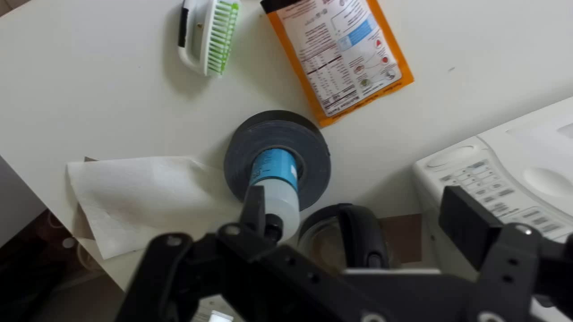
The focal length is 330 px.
lens-to-surface at x=187, y=108 distance:
0.476 meters
viewer distance to the surface at x=255, y=95:
0.466 meters
nearer of the surface at x=261, y=215 and the surface at x=447, y=108:
the surface at x=261, y=215
the surface at x=14, y=27 depth (from camera):
0.429 meters
far object the surface at x=404, y=242 vs the surface at x=124, y=109:
the surface at x=404, y=242
